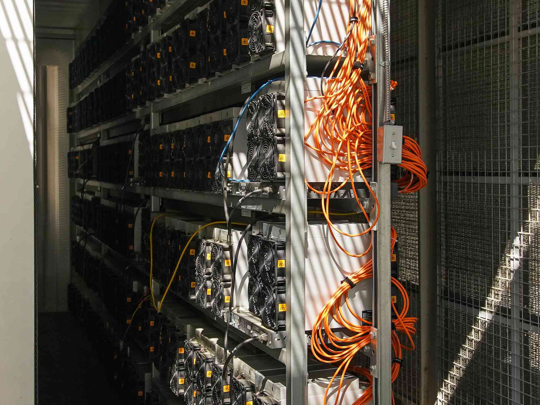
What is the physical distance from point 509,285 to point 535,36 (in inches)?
56.1

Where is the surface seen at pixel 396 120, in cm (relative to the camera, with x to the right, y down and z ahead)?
(95, -62, 554)

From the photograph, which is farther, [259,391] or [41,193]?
[41,193]

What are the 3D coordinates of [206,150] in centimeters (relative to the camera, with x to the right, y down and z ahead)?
(-35, -29, 406)

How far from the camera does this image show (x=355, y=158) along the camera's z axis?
301 centimetres

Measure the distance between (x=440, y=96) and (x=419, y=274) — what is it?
1.26 metres

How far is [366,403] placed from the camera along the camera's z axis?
311 cm

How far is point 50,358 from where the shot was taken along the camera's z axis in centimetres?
789

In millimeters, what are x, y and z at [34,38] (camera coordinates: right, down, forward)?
(-846, -587, 2644)

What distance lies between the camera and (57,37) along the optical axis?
421 inches

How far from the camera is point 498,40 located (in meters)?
4.41

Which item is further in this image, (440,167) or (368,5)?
(440,167)

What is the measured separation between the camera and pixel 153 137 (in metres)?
5.18

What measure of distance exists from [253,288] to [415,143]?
3.17 ft

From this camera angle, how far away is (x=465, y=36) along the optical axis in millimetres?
4741

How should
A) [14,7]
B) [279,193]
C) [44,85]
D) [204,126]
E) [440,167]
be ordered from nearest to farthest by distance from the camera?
[14,7]
[279,193]
[204,126]
[440,167]
[44,85]

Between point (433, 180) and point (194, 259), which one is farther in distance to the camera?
point (433, 180)

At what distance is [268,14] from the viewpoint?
3.22m

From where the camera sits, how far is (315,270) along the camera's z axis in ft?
10.0

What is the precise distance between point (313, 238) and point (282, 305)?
0.30 meters

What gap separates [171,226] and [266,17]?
1943 millimetres

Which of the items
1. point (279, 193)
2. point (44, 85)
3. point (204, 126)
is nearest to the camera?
point (279, 193)

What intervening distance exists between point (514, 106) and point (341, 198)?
4.73 ft
